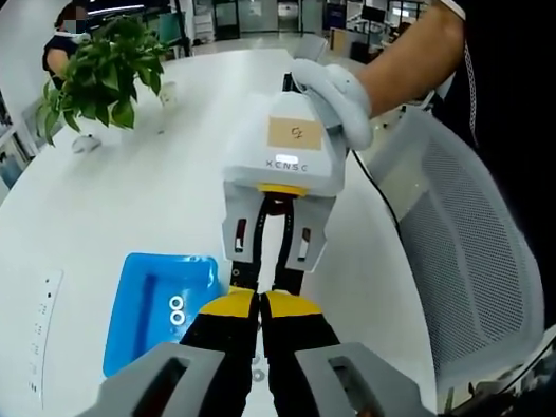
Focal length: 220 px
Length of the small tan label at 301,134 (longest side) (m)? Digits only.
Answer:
0.025
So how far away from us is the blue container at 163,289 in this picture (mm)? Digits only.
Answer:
258
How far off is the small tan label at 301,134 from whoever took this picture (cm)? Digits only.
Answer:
10.2
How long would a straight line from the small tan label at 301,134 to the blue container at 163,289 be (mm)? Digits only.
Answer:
267
